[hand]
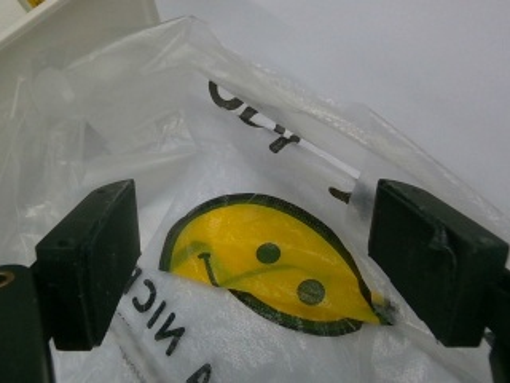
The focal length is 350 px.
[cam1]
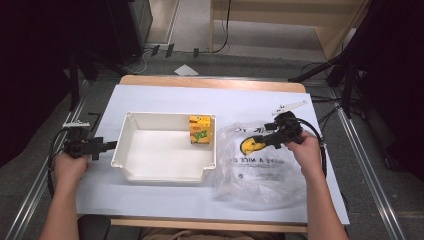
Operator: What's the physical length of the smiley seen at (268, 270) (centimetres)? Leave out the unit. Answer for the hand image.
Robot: 10.1
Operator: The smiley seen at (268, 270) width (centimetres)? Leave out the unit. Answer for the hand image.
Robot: 5.2
